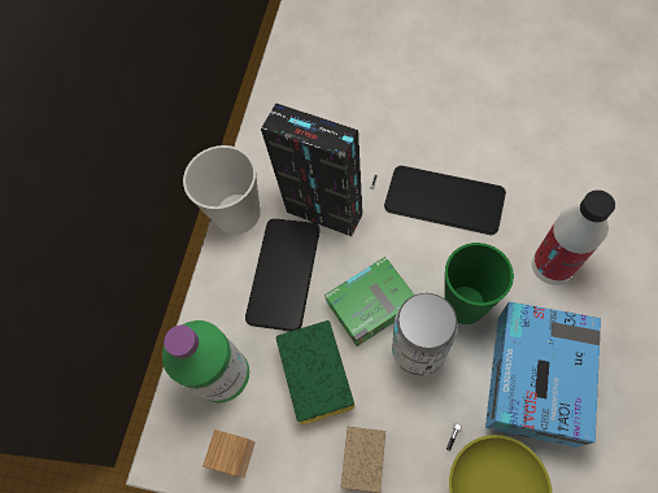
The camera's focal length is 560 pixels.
Q1. ok so the phone at <445, 200> and the sponge at <314, 372>, which one is further away from the camera in this shot
A1. The phone

Q2. Ranking pixel <335, 226> and the box at <364, 459> by distance from the camera, which comes out farther?
A2. Pixel <335, 226>

Q3. What depth would a depth sensor at the camera report for the bottle at <205, 361>, in inches? No need to be exact. Don't use digits.
A3. Twenty-two inches

Q4. I'm trying to tell which is farther from the camera, pixel <628, 457> or pixel <255, 225>.
A4. Pixel <255, 225>

Q5. I need to know if pixel <425, 199> is closer than 60 inches to the camera. Yes or no?
A5. Yes

Q6. How far is pixel <617, 216> from me, looking through this camera, in inches? No need to be exact. Don't use digits.
A6. Twenty-nine inches

Q7. Find the depth of pixel <550, 231>. (Unit: inches) No need to be exact. Don't use digits.
A7. Twenty-five inches

Q8. Distance of pixel <305, 171> from the lens, in inches? No need to be exact. Don't use digits.
A8. Twenty-five inches

